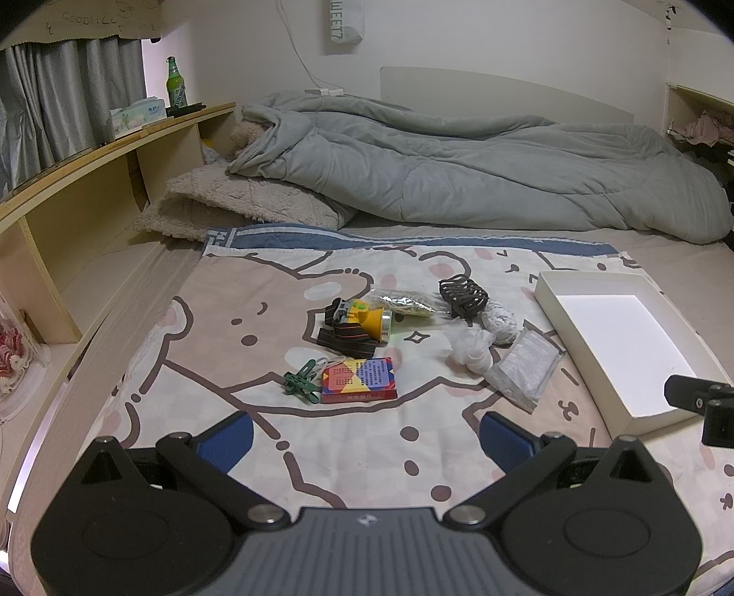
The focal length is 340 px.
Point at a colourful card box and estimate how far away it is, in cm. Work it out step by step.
Pixel: (358, 379)
Opposite edges: (319, 382), (394, 378)
Apparent size = sqrt((394 - 319)^2 + (382 - 378)^2) = 75 px
Real size: about 9.2 cm
Distance = focal length * real size / apparent size = 340 * 9.2 / 75 = 41.7 cm
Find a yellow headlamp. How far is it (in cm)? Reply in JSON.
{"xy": [367, 321], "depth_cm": 48.1}
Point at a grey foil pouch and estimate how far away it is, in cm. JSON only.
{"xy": [527, 366], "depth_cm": 41.0}
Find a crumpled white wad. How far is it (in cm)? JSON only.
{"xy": [472, 348], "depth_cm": 41.0}
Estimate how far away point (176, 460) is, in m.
0.07
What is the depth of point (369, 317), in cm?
48.2
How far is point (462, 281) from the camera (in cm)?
53.8
